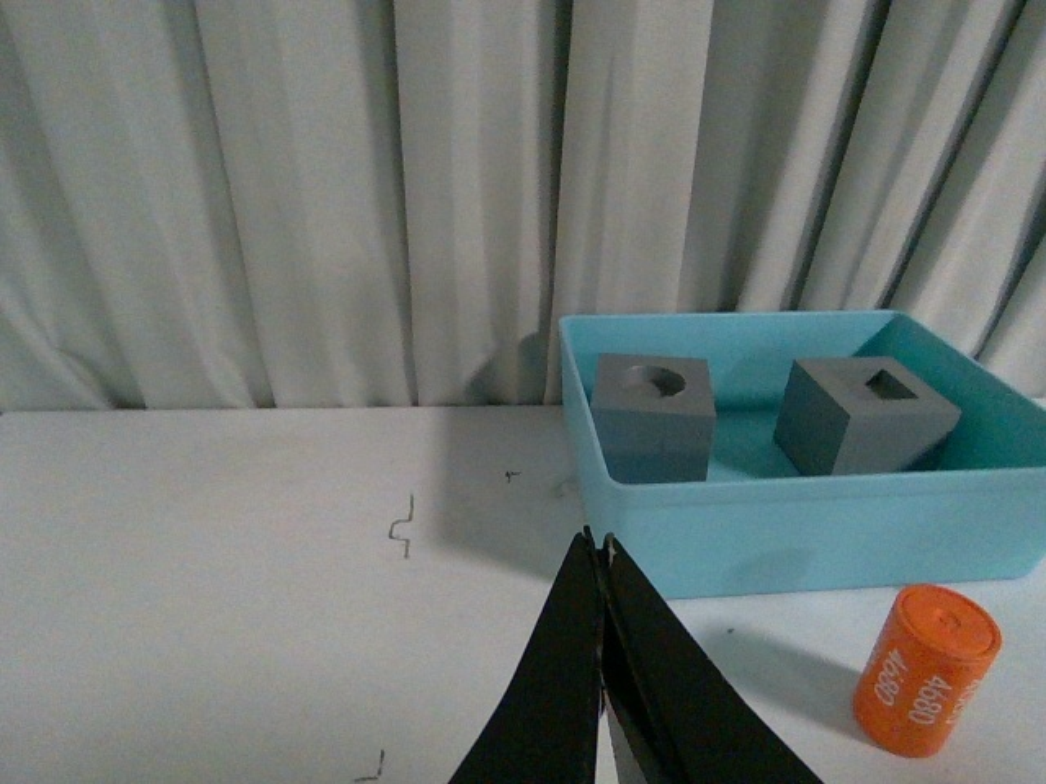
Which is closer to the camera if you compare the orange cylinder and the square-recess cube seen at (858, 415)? the orange cylinder
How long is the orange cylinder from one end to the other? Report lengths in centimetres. 9.0 cm
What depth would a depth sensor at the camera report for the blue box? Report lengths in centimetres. 39.2 cm
